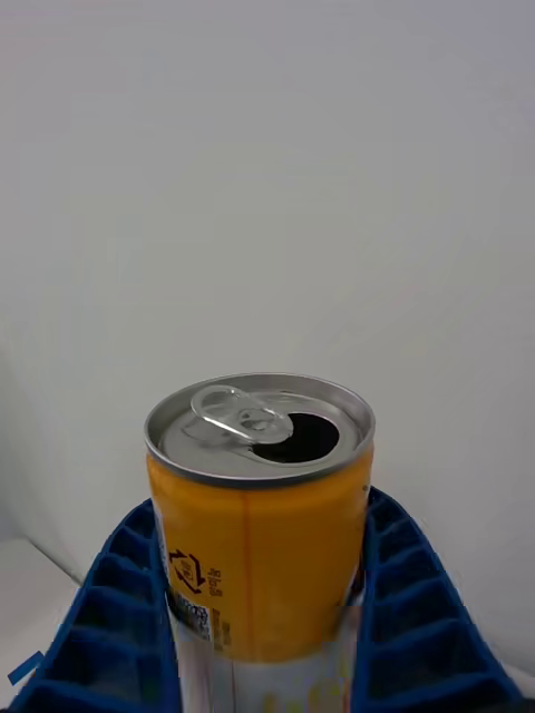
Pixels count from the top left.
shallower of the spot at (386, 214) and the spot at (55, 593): spot at (386, 214)
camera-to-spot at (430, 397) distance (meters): 0.217
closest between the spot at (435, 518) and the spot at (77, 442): spot at (435, 518)
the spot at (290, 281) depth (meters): 0.250
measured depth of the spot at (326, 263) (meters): 0.234
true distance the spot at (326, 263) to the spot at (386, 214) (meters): 0.041
